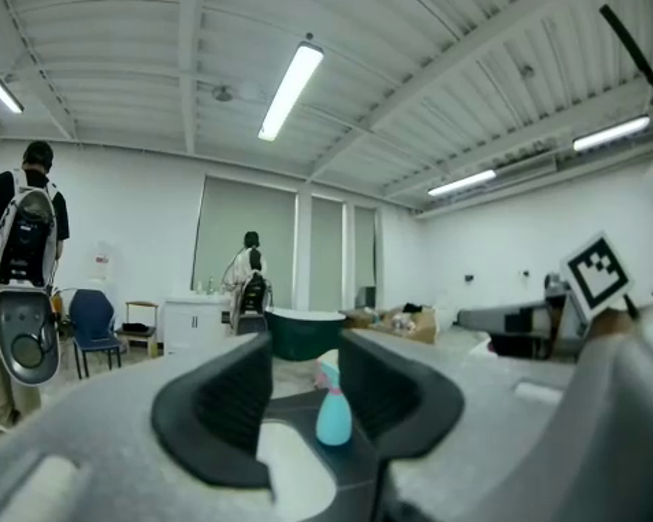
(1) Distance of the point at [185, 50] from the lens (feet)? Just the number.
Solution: 2.6
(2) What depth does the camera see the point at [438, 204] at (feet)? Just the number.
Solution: 14.0
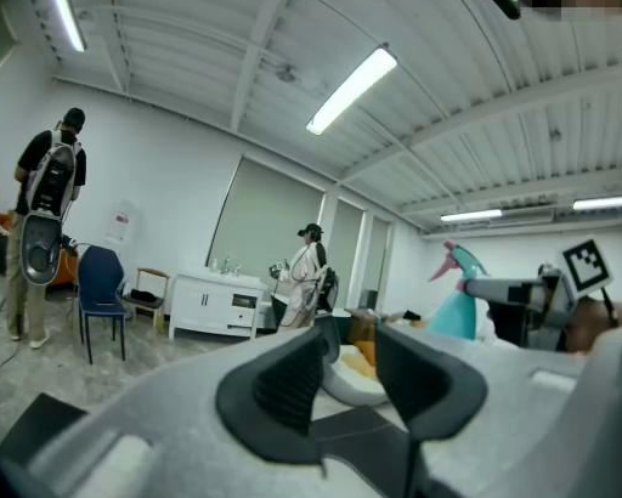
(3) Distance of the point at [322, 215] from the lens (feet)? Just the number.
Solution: 10.1
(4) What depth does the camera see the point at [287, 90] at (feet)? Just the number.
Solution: 5.2
